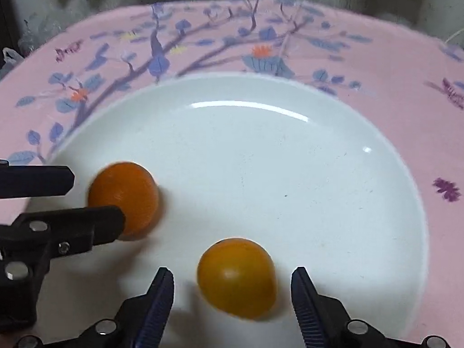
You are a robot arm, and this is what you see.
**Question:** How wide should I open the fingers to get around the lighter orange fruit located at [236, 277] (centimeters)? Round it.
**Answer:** 4 cm

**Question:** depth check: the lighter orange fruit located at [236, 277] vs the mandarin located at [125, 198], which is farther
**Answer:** The mandarin

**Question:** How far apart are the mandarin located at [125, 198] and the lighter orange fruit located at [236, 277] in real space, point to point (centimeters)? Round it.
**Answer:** 8 cm

